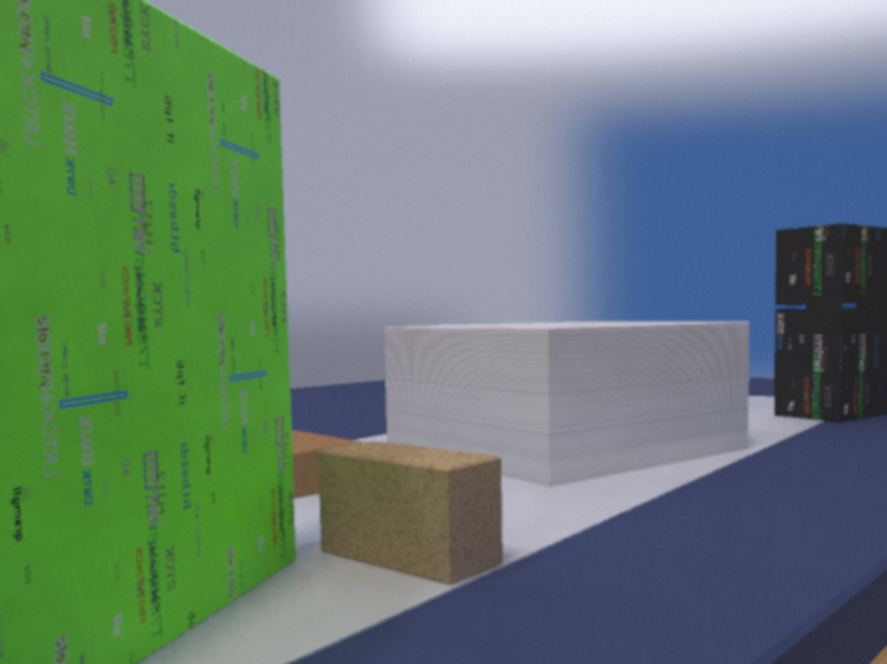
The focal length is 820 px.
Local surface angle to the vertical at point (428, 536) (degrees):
0
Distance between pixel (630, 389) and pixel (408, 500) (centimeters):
18.4
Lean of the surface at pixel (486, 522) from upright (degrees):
0
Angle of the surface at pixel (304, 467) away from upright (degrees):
0
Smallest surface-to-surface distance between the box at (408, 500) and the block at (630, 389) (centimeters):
10.4
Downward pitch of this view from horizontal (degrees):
1
